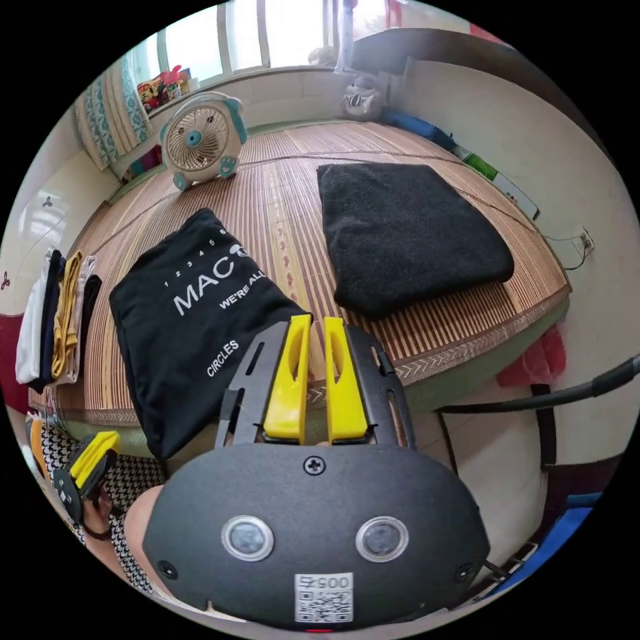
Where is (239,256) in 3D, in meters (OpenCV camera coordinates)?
(-0.147, -0.116, 0.299)

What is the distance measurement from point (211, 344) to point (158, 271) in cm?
24.6

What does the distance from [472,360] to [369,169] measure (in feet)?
1.484

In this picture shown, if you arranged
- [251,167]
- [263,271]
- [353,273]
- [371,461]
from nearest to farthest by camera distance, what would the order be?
1. [371,461]
2. [353,273]
3. [263,271]
4. [251,167]

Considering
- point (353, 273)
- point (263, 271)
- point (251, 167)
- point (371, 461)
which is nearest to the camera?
point (371, 461)

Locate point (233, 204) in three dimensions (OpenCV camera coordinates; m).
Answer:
(-0.234, -0.310, 0.400)

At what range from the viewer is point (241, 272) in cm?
28.6

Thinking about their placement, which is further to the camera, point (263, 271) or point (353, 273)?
point (263, 271)

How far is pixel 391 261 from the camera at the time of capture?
0.247 metres

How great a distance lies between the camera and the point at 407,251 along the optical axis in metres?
0.254

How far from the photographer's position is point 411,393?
0.770 feet

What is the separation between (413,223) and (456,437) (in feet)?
3.040

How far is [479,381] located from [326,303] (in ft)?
1.069

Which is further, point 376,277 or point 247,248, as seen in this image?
point 247,248

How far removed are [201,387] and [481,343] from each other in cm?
44.8

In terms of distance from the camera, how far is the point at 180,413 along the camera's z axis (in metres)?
0.211

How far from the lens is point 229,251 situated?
30.7 cm

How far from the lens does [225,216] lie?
1.256 feet

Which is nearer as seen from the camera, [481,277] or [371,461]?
[371,461]

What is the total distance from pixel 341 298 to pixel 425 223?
0.788ft

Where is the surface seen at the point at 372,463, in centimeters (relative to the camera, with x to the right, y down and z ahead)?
(1.5, 4.1, 4.4)

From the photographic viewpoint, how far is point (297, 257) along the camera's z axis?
1.040 ft

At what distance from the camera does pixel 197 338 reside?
0.251 metres
